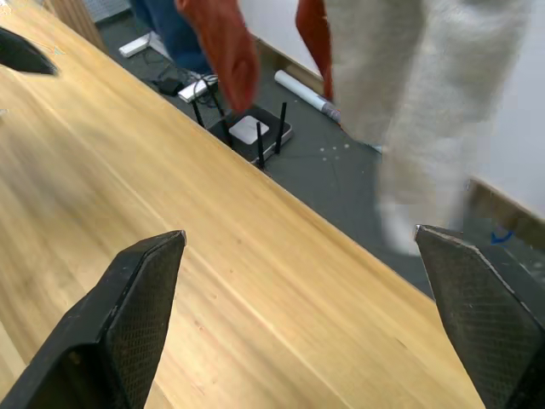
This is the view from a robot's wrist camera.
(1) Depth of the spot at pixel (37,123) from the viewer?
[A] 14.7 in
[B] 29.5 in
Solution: A
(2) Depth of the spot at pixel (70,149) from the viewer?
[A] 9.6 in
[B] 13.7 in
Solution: B
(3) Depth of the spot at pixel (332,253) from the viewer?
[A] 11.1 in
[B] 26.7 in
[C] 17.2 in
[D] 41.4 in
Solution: A
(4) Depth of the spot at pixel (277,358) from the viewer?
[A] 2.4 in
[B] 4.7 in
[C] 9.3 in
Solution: C
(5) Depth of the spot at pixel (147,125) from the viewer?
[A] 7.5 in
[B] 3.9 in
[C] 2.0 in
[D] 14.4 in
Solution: D
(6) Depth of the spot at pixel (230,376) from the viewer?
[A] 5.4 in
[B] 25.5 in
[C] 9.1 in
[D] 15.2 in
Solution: C
